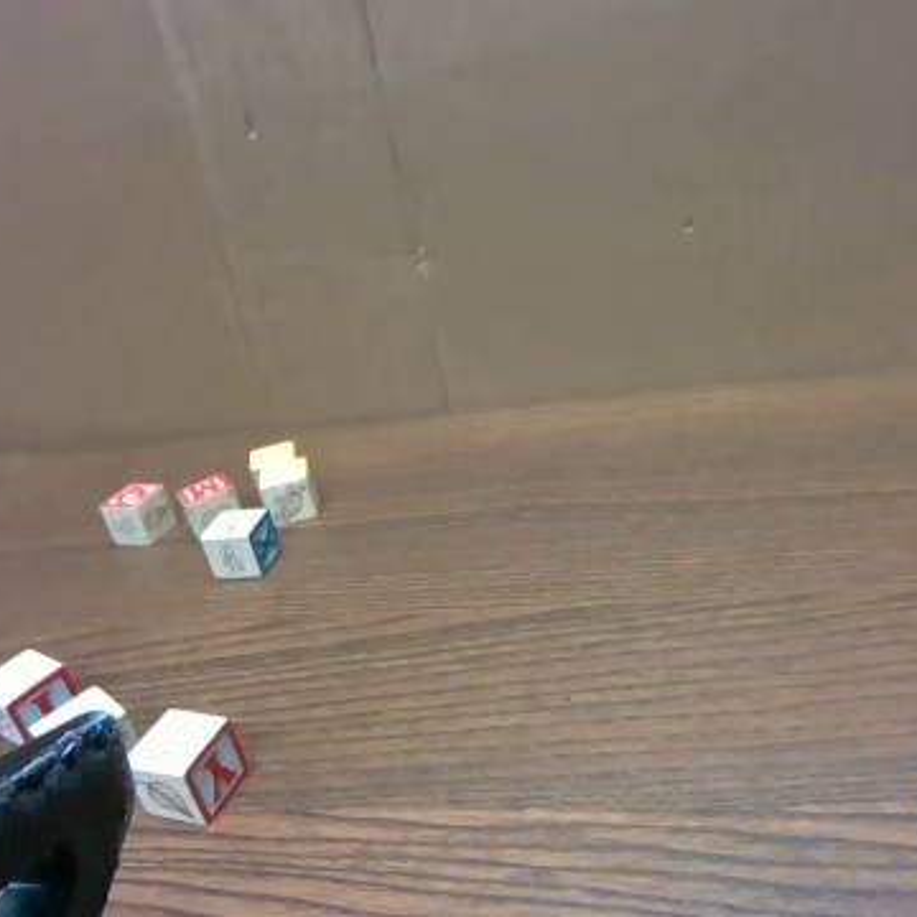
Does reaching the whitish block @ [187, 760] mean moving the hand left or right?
The whitish block @ [187, 760]? left.
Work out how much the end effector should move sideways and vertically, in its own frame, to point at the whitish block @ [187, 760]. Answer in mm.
The gripper should go 130 millimeters to the left and 167 millimeters down.
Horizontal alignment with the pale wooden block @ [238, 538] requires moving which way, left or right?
Confirmed: left.
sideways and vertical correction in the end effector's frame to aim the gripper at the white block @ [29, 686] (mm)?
The sideways and vertical offset from the gripper's axis to the white block @ [29, 686] is 226 millimeters to the left and 180 millimeters down.
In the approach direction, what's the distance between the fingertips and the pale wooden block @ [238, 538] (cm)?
33.2 centimeters.
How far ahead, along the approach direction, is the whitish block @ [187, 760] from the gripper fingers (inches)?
Estimated 6.6 inches.
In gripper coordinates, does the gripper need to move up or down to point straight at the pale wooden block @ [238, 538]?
It's down.
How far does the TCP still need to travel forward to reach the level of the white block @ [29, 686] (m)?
Estimated 0.222 meters.
